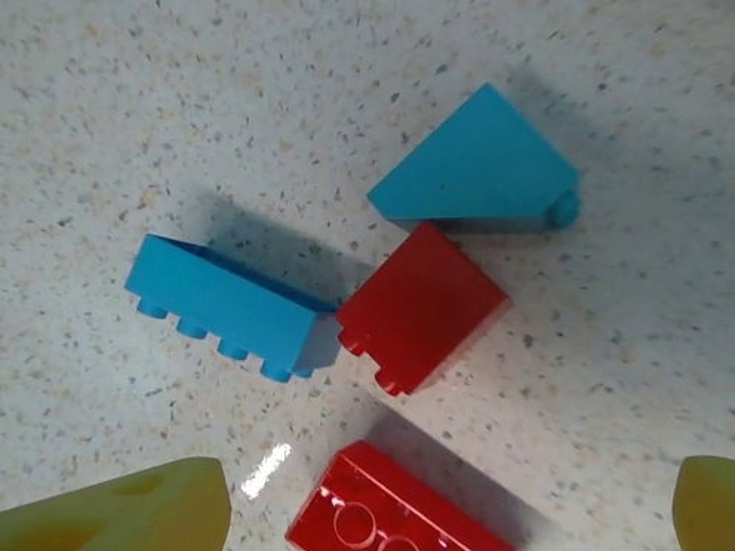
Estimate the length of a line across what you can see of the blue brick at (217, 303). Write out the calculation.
True size ≈ 6.9 cm
Endpoints: (133, 265), (335, 356)
Apparent size = √((335 − 133)² + (356 − 265)²) = 222 px
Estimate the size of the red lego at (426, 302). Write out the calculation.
True size ≈ 3.8 cm
Endpoints: (372, 357), (469, 261)
Apparent size = √((469 − 372)² + (357 − 261)²) = 136 px
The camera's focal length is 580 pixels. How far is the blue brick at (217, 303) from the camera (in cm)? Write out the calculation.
Depth = focal length × true size / apparent size = 580 × 6.9 / 222 = 18.0 cm
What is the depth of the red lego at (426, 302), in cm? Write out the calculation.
Depth = focal length × true size / apparent size = 580 × 3.8 / 136 = 16.2 cm
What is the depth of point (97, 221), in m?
0.221
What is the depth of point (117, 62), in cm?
22.7
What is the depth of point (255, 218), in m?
0.208
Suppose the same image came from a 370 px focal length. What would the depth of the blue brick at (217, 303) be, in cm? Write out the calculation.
Depth = focal length × true size / apparent size = 370 × 6.9 / 222 = 11.5 cm
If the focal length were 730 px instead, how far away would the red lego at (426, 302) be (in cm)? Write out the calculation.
Depth = focal length × true size / apparent size = 730 × 3.8 / 136 = 20.4 cm
